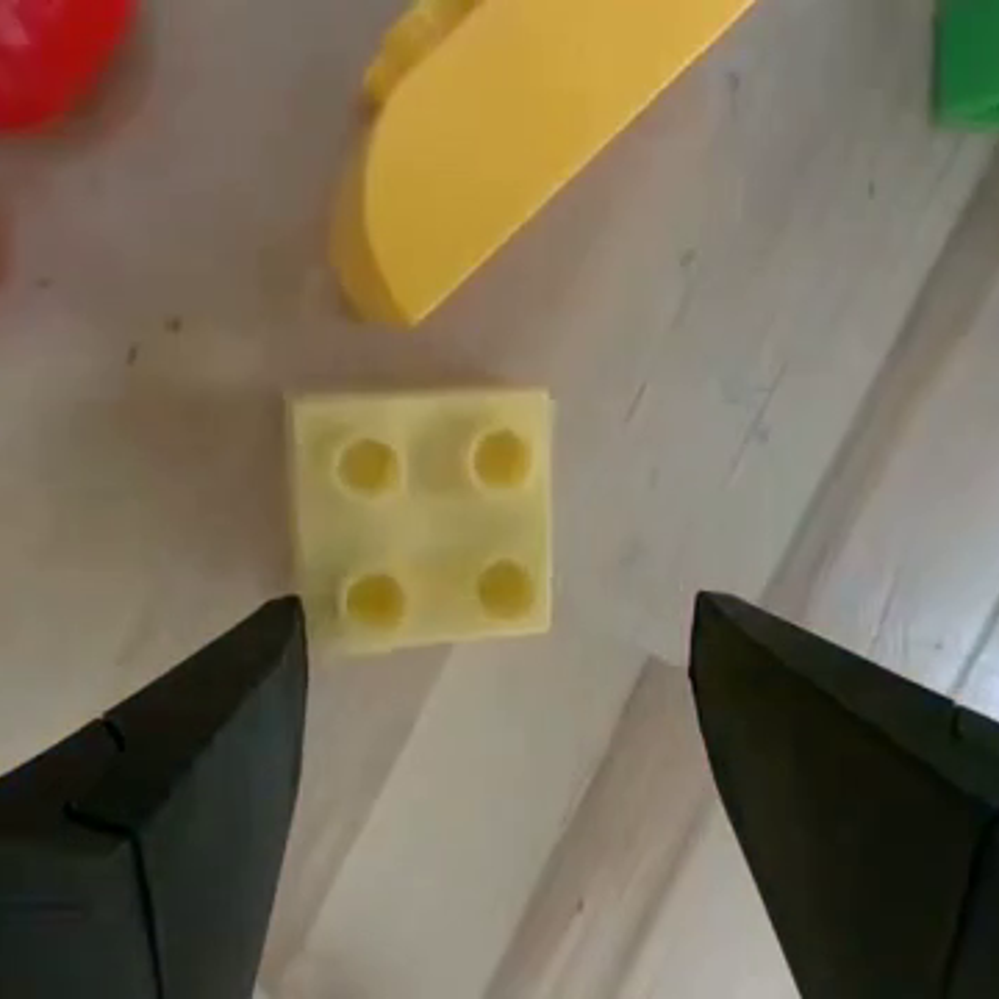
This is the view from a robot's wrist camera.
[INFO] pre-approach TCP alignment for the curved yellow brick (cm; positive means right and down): [-0.3, -6.3]
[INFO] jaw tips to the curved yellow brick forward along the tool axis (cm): 0.6
